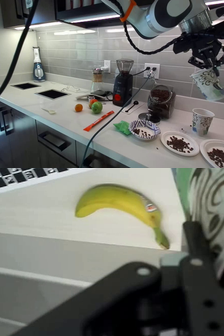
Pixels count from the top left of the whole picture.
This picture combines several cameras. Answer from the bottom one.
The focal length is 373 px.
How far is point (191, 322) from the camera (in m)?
0.091
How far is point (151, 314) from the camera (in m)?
0.122
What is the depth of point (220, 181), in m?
0.147
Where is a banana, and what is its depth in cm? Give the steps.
Position in the image: (117, 201)
Edges: (82, 195), (161, 223)
Apparent size = sqrt((161 - 82)^2 + (223 - 195)^2) = 84 px
Physical size: about 15.0 cm
Depth = focal length * physical size / apparent size = 373 * 15.0 / 84 = 66.6 cm
